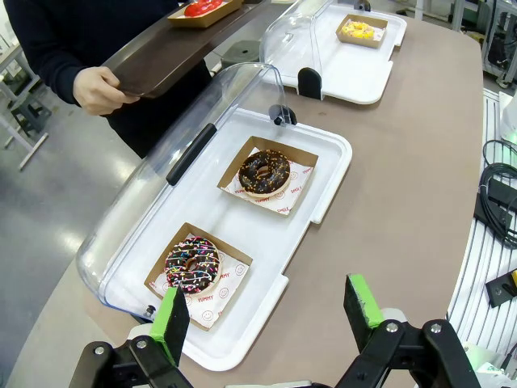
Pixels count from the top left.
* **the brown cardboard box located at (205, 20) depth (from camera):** 520 millimeters
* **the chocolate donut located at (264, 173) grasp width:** 92 millimeters
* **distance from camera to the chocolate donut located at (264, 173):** 511 millimeters
